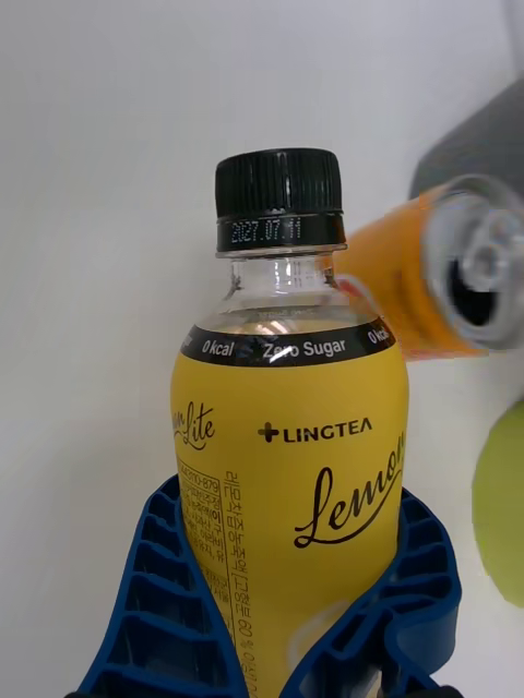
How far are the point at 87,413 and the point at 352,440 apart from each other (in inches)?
4.97

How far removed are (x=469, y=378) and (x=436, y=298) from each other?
22.2cm

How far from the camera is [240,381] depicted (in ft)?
0.42

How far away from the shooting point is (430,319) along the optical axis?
0.390 feet

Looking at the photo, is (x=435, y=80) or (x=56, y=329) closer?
(x=56, y=329)

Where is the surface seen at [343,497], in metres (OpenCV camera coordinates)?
(0.025, 0.045, 0.131)

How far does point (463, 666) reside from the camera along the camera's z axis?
11.04 inches

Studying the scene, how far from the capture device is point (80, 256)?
0.656 ft

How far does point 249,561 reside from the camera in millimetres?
138

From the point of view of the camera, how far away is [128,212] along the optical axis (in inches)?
8.33

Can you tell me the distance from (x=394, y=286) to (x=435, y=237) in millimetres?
17

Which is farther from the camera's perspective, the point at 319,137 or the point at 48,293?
the point at 319,137

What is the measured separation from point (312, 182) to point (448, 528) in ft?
0.84

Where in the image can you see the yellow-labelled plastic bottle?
[288, 481]

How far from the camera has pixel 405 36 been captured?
12.20 inches

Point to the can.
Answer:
(420,289)

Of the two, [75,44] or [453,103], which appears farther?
[453,103]

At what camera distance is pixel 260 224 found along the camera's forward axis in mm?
134

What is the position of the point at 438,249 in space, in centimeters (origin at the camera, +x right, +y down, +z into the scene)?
(4.8, -2.7, 11.5)
